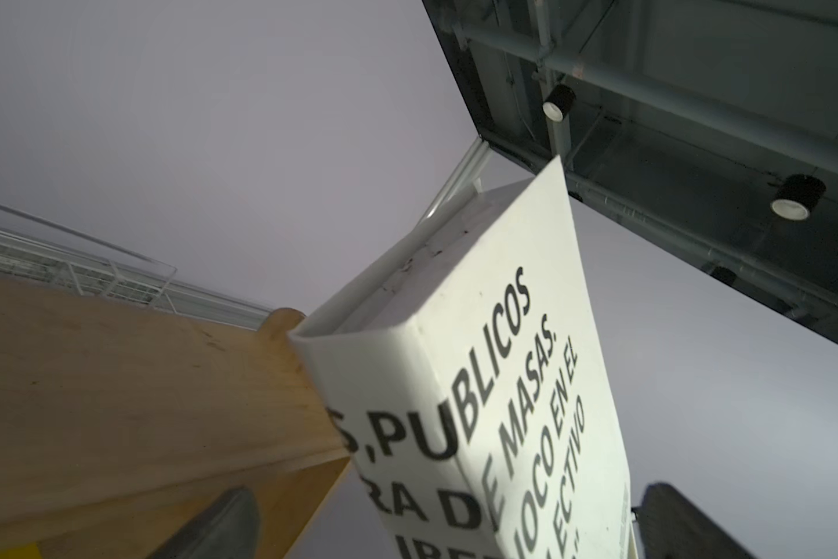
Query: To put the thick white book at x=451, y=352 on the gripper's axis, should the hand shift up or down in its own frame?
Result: Up
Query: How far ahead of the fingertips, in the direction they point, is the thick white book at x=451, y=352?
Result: 1.3 cm
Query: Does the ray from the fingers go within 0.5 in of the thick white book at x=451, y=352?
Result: No
